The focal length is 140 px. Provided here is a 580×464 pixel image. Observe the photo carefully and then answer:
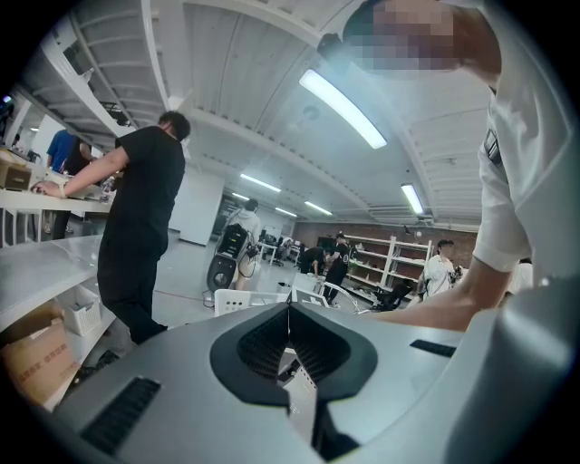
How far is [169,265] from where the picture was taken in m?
2.310

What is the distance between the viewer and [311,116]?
1.265 metres

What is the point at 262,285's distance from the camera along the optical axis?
2982 millimetres

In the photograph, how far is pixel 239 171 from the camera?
13.635 ft

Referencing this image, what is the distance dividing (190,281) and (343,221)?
5.207 meters

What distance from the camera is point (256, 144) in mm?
2361

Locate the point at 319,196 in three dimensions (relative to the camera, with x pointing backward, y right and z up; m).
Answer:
(-4.543, 1.056, 1.280)

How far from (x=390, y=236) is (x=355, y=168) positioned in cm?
262.5

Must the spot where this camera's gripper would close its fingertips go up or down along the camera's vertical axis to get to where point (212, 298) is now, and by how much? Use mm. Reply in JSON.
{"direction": "down", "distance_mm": 950}

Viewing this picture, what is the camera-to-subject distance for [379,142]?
1313mm

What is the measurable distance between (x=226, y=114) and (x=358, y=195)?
3748 mm

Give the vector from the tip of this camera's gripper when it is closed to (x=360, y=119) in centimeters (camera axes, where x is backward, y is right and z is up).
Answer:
(-100.3, 75.6, 127.6)

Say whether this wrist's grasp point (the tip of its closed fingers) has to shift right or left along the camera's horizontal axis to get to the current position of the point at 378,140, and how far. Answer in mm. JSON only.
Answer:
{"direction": "right", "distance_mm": 1070}

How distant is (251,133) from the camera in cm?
223.3

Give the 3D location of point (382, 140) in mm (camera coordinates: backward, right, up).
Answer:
(-1262, 1124, 1106)

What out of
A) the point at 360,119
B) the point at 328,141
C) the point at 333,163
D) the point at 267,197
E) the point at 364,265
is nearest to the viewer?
the point at 360,119

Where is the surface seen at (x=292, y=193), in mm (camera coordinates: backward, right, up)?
(-4906, 134, 1469)

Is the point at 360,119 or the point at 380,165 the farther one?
the point at 380,165

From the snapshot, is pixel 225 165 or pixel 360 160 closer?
pixel 360 160

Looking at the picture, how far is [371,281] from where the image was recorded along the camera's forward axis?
365.2cm

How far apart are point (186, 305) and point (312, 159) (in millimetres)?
3438

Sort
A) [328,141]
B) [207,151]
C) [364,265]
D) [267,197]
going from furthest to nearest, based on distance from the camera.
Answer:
[267,197]
[364,265]
[207,151]
[328,141]

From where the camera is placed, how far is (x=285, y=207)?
526.6cm

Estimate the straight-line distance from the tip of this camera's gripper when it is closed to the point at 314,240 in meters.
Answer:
5.506

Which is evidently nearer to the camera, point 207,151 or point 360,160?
point 360,160

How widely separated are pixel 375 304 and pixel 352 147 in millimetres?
3899

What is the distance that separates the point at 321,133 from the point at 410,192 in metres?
1.905
